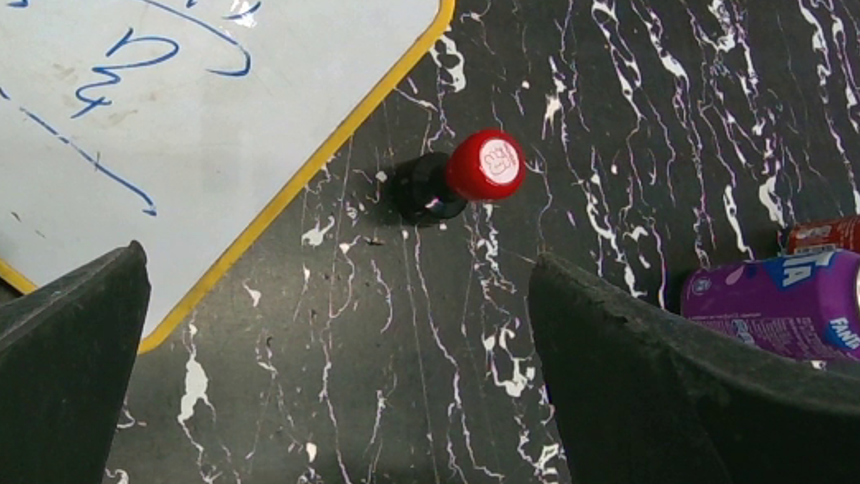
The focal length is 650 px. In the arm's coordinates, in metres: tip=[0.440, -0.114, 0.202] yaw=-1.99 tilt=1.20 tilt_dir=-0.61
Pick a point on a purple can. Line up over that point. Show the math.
Purple can: pixel (806, 307)
Where the gripper would land: (194, 311)
Error right in the image ≈ 0.339 m
Error up in the image ≈ 0.012 m
Image right, in the arm's axes = (cos(yaw), sin(yaw)) = (cos(-1.99), sin(-1.99)) = (-0.407, -0.913)
Image up, in the arm's axes = (-sin(yaw), cos(yaw)) = (0.913, -0.407)
Move = error right × image right + error up × image up = 0.339 × (-0.407, -0.913) + 0.012 × (0.913, -0.407) = (-0.127, -0.314) m
Goal = tip + move = (0.440, -0.114) + (-0.127, -0.314) = (0.313, -0.428) m
Length of the move = √((-0.127)² + (-0.314)²) = 0.339 m
Lined up already (within 0.02 m)? 0.339 ≥ 0.02, so no
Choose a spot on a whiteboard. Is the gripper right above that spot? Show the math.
Whiteboard: pixel (121, 5)
Where the gripper would land: (194, 311)
Error right in the image ≈ -0.046 m
Error up in the image ≈ 0.108 m
Image right, in the arm's axes = (cos(yaw), sin(yaw)) = (cos(-1.99), sin(-1.99)) = (-0.407, -0.913)
Image up, in the arm's axes = (-sin(yaw), cos(yaw)) = (0.913, -0.407)
Move = error right × image right + error up × image up = -0.046 × (-0.407, -0.913) + 0.108 × (0.913, -0.407) = (0.117, -0.002) m
Goal = tip + move = (0.440, -0.114) + (0.117, -0.002) = (0.557, -0.116) m
Length of the move = √(0.117² + (-0.002)²) = 0.117 m
Lined up (within 0.02 m)? 0.117 ≥ 0.02, so no
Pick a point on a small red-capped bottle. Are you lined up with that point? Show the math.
Small red-capped bottle: pixel (432, 186)
Where the gripper would land: (194, 311)
Error right in the image ≈ 0.127 m
Error up in the image ≈ 0.073 m
Image right, in the arm's axes = (cos(yaw), sin(yaw)) = (cos(-1.99), sin(-1.99)) = (-0.407, -0.913)
Image up, in the arm's axes = (-sin(yaw), cos(yaw)) = (0.913, -0.407)
Move = error right × image right + error up × image up = 0.127 × (-0.407, -0.913) + 0.073 × (0.913, -0.407) = (0.015, -0.146) m
Goal = tip + move = (0.440, -0.114) + (0.015, -0.146) = (0.455, -0.260) m
Length of the move = √(0.015² + (-0.146)²) = 0.147 m
Lined up (within 0.02 m)? 0.147 ≥ 0.02, so no
